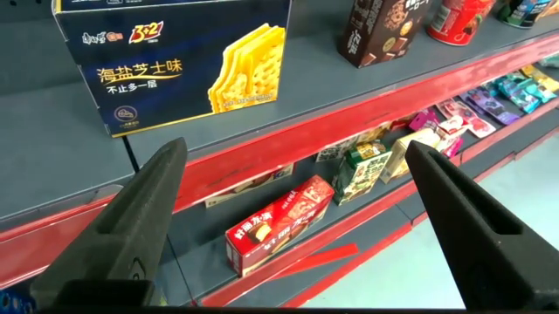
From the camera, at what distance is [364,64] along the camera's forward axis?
1.138ft

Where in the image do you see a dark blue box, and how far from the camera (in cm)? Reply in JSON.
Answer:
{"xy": [175, 60], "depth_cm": 21.3}

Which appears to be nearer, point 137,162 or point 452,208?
point 452,208

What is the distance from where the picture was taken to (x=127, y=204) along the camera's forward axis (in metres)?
0.084

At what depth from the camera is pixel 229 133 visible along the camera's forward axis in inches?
10.02

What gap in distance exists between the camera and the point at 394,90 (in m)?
0.331

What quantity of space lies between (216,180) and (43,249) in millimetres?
128

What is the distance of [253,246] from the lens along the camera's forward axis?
49.6cm

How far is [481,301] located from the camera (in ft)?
0.257

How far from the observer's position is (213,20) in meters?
0.204

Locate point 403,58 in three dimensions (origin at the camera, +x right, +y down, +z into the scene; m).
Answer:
(0.164, -0.129, 0.374)

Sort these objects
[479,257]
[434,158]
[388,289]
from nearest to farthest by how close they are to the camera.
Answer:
[479,257] → [434,158] → [388,289]

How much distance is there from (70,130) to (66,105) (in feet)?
0.114

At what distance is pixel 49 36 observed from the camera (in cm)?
31.7

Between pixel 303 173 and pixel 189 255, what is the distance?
0.329 meters

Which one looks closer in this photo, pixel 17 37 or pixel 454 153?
pixel 17 37

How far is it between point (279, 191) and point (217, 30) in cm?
51.5

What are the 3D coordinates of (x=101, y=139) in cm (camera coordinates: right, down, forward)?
(-14.5, -1.4, 23.7)
